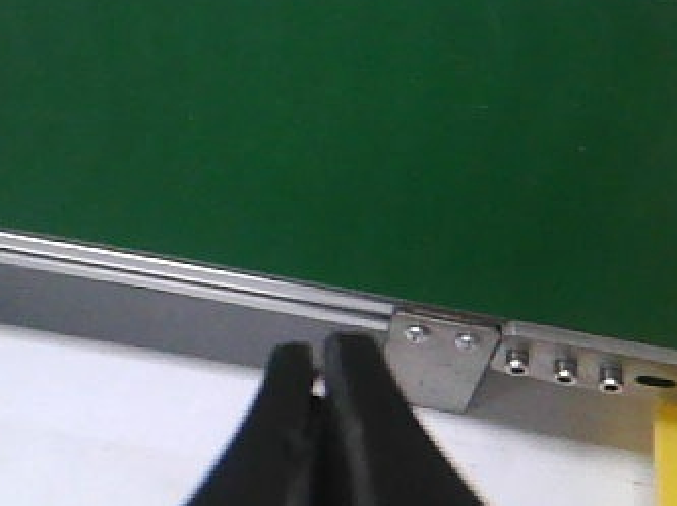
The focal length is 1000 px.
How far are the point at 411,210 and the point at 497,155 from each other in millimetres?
37

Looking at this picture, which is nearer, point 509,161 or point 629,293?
point 629,293

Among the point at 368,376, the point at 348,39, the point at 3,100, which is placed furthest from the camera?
the point at 348,39

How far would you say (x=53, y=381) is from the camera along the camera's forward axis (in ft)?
1.167

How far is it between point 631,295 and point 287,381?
230 mm

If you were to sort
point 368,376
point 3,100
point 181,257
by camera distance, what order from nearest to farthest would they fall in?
point 368,376 < point 181,257 < point 3,100

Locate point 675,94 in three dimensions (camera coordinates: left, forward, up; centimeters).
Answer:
(-11.9, 35.2, 5.6)

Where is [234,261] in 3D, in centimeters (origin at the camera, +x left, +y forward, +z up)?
(3.2, 30.7, -0.2)

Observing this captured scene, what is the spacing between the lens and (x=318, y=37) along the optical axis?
351 mm

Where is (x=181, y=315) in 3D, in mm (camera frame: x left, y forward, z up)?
(51, 330, -20)

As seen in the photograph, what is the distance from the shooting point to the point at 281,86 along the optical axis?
34.0 cm

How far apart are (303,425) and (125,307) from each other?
24.7 cm

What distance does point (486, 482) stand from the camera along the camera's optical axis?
0.351 metres

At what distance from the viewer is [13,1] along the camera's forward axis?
0.347 m

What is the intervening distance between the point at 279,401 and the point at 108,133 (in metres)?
0.244

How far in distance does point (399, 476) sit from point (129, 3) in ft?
0.980

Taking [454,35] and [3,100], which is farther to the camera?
[454,35]

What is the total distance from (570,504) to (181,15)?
0.215 metres

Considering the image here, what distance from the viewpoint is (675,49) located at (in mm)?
362

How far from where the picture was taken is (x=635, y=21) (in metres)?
0.367

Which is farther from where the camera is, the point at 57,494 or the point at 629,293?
the point at 57,494

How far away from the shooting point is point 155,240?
0.307 metres

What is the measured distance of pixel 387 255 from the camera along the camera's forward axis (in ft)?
1.023
